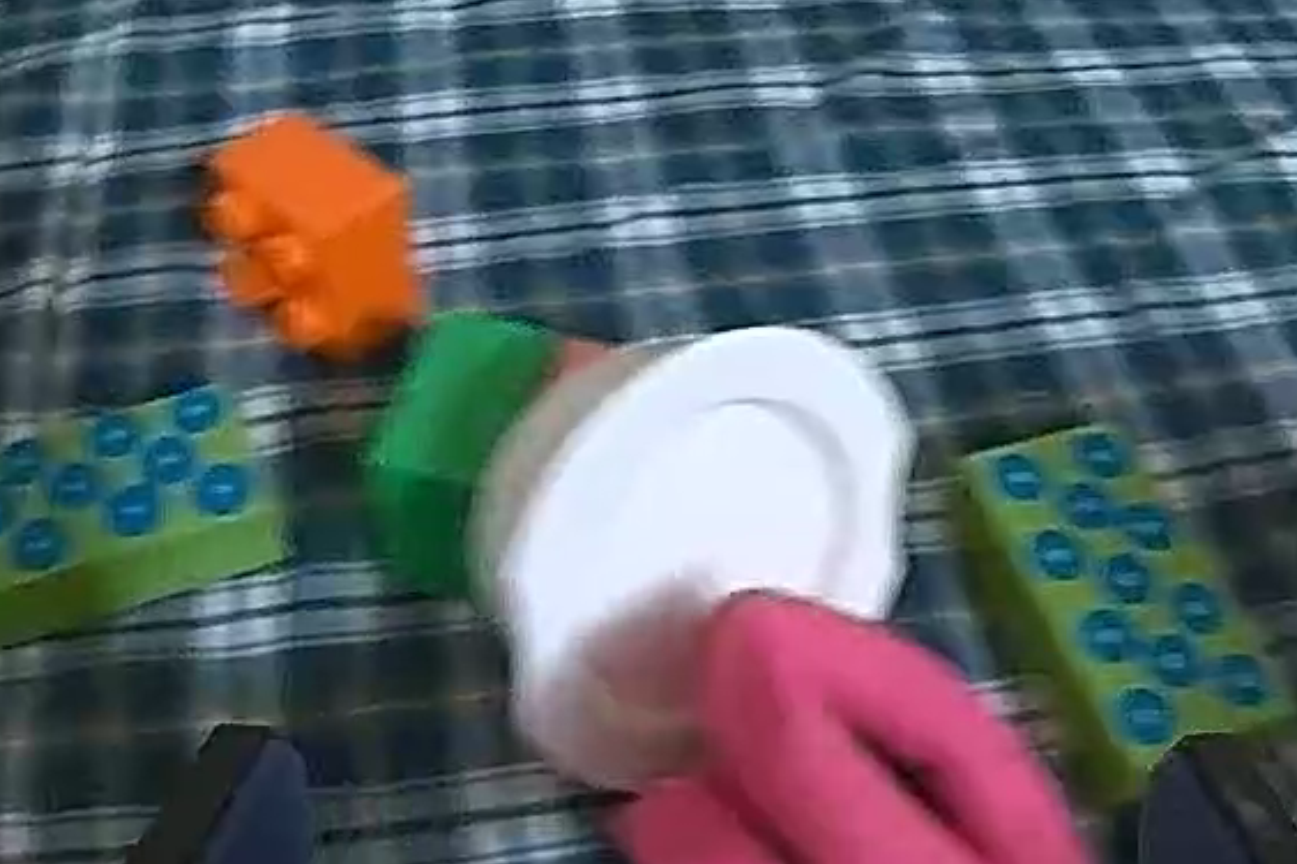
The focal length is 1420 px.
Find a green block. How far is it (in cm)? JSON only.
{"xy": [1102, 593], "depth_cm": 20.9}
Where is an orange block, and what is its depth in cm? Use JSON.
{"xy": [309, 217], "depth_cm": 23.0}
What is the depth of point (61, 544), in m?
0.201
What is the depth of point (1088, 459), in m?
0.226
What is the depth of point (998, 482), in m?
0.223
